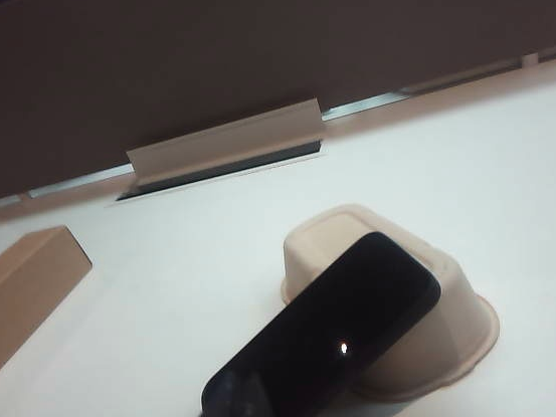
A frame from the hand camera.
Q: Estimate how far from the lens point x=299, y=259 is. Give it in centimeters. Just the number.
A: 35.8
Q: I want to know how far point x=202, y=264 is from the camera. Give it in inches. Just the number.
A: 19.9
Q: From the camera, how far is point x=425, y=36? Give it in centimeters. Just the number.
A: 69.1
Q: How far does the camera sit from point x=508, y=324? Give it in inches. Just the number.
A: 11.8
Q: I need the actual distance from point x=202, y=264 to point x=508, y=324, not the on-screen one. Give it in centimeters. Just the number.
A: 31.3
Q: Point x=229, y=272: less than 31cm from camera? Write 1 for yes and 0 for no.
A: 0
